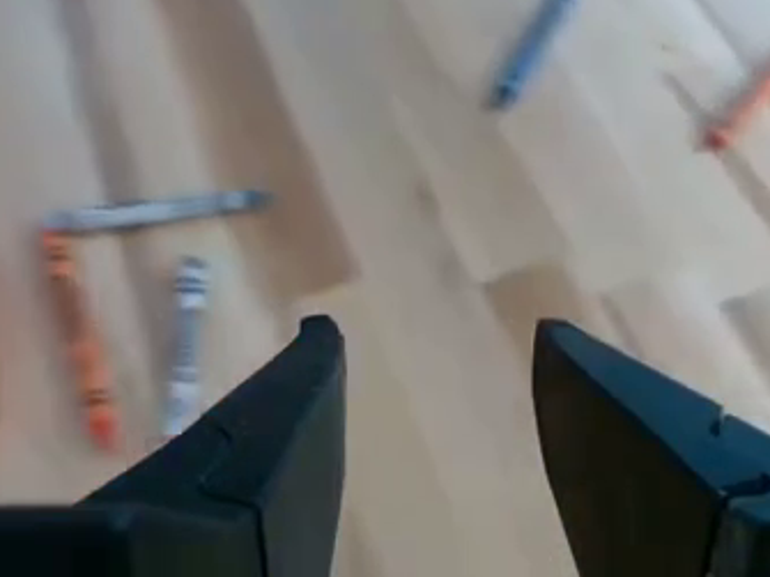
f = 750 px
If your eyes travel down the frame, which of the reddish-orange crayon @ (102, 417) or the blue crayon @ (520, 65) is the final one they meet?
The reddish-orange crayon.
If the reddish-orange crayon @ (102, 417) were shoved straight away from the blue crayon @ (520, 65), which way would it slide in the camera's view, right or left?
Left.
To slide the reddish-orange crayon @ (102, 417) toward the blue crayon @ (520, 65), which way should I push it, left or right, from the camera's view?
Right.
